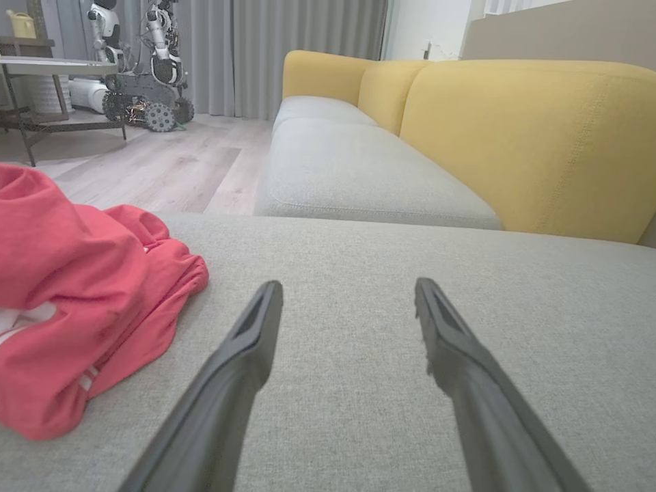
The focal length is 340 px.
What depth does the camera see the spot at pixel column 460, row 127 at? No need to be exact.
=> 1082 mm
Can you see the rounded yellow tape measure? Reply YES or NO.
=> NO
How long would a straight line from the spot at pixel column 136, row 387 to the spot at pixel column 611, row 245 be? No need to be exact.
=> 761 mm
